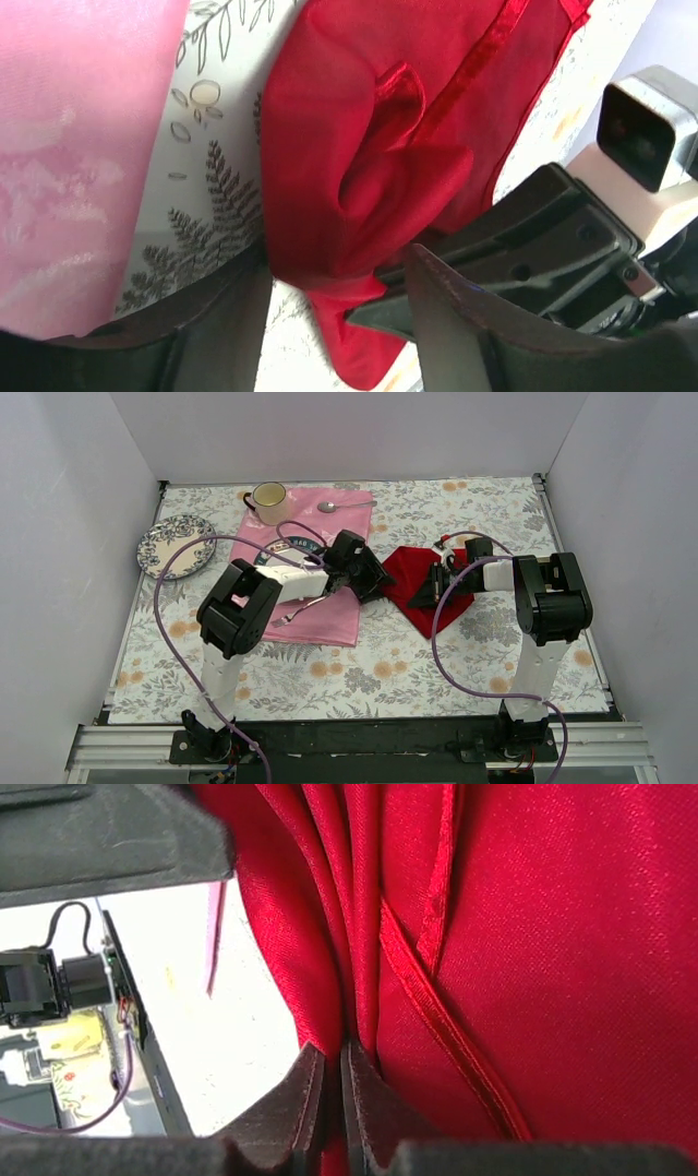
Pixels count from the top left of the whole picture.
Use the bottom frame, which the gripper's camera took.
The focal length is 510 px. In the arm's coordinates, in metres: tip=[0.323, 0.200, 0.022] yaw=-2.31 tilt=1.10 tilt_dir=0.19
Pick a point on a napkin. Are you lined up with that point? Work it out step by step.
Napkin: at (571, 864)
Spot straight below the gripper: (361, 1043)
Gap right in the image ≈ 0.061 m
Gap up in the image ≈ 0.057 m
Image right, in the arm's axes = (cos(yaw), sin(yaw)) = (cos(-2.31), sin(-2.31)) = (-0.674, -0.739)
Image up, in the arm's axes = (-sin(yaw), cos(yaw)) = (0.739, -0.674)
Move = gap right · image right + gap up · image up = 0.061 · (-0.674, -0.739) + 0.057 · (0.739, -0.674) = (0.001, -0.083) m
Goal = tip + move = (0.323, 0.200) + (0.001, -0.083) = (0.324, 0.117) m
Distance to move = √(0.001² + (-0.083)²) = 0.083 m
Lined up (within 0.02 m)? 0.083 ≥ 0.02, so no
